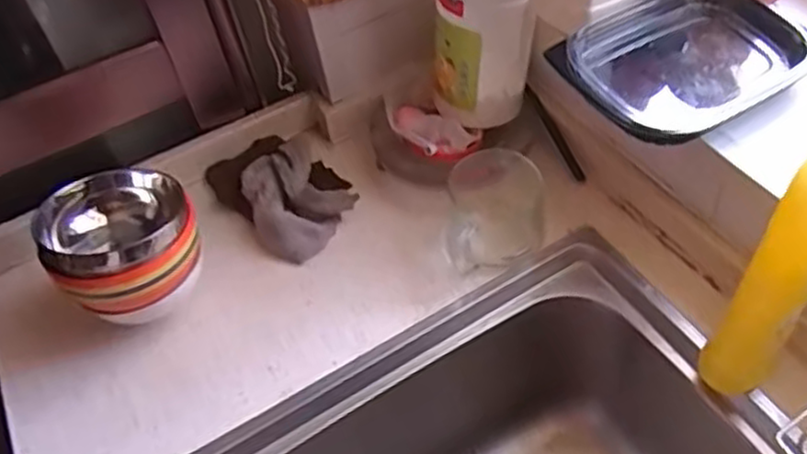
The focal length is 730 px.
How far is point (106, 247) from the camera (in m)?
0.605
